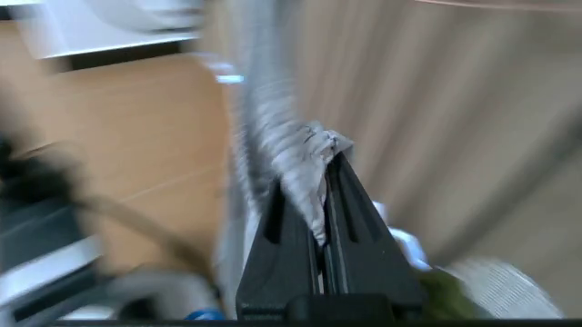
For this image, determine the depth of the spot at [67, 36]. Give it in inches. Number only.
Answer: 59.5
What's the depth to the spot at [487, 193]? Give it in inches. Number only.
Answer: 33.5
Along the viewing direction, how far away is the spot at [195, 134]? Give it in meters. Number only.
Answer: 1.399
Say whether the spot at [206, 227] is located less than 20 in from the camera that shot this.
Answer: no
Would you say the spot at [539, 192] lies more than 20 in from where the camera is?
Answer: yes
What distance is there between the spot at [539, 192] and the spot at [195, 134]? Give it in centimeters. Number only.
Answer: 128.4
